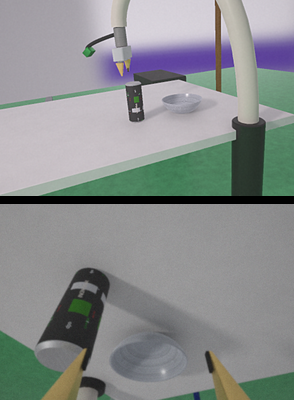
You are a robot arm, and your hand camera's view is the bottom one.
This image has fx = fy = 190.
the can sideways correction = 7.5 centimetres left.
the can depth estimate = 18.8 centimetres.
